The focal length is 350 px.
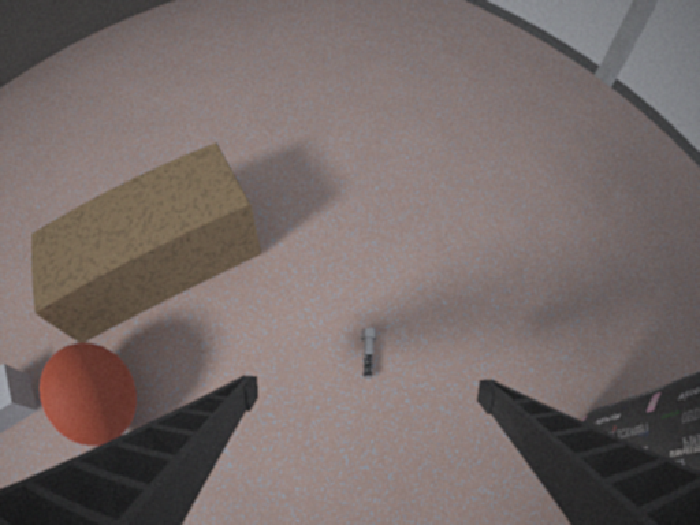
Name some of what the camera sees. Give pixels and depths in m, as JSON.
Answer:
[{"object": "box", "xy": [141, 244], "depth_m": 0.165}, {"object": "can", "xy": [658, 420], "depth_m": 0.112}, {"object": "block", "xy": [15, 397], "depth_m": 0.137}, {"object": "bolt", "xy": [368, 350], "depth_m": 0.196}, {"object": "ball", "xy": [88, 394], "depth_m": 0.125}]

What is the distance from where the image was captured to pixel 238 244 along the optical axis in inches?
8.12

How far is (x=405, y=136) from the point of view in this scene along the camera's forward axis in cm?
30.7

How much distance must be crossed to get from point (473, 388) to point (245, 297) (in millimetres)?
152

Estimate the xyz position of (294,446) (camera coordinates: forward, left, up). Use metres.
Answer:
(0.172, 0.030, -0.099)

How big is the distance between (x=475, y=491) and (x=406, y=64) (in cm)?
43.3

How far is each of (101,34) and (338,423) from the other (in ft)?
2.320

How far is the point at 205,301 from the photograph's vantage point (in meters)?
0.209

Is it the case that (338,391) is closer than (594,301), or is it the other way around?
(338,391)

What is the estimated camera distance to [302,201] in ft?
0.840

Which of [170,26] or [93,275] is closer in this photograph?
[93,275]

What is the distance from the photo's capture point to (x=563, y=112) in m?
0.379

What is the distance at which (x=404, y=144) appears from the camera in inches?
11.82

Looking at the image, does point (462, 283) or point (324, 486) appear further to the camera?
point (462, 283)

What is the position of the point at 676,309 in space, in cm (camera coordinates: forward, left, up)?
(23.9, -31.9, -4.6)

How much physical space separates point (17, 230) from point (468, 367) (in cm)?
38.9

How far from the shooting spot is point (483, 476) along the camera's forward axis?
0.168 metres

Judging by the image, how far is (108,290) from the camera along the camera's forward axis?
0.544ft
